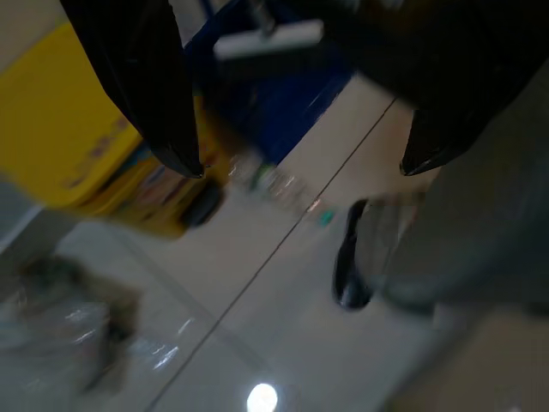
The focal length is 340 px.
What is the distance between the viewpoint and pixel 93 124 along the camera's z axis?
1.220 feet

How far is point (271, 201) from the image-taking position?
622 millimetres

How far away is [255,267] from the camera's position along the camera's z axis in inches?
24.12

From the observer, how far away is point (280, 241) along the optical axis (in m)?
0.62

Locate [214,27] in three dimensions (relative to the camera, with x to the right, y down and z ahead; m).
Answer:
(-0.111, -0.338, 0.614)

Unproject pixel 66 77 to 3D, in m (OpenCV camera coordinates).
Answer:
(-0.247, -0.158, 0.394)

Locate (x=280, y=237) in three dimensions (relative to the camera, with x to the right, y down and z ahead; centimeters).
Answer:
(0.9, 4.7, 62.1)

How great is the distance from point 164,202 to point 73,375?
0.966ft

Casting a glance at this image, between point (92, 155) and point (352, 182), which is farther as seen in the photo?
point (352, 182)

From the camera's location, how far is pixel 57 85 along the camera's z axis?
39.2 centimetres

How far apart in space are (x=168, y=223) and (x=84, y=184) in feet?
0.72

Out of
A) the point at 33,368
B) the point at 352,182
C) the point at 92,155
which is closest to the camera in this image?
the point at 92,155

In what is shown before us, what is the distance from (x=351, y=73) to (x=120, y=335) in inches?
26.44

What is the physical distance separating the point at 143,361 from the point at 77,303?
14.8 centimetres

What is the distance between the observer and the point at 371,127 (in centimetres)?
66.5

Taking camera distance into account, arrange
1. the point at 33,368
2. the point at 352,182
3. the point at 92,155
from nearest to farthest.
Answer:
1. the point at 92,155
2. the point at 33,368
3. the point at 352,182

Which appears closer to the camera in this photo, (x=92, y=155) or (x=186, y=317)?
(x=92, y=155)

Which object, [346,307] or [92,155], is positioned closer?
[92,155]

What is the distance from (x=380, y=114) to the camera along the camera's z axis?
0.67m

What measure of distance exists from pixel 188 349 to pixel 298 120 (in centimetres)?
47.3

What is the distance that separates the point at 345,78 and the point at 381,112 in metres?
0.10

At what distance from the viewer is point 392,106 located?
67.4 centimetres

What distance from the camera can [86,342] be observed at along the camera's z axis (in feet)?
1.67
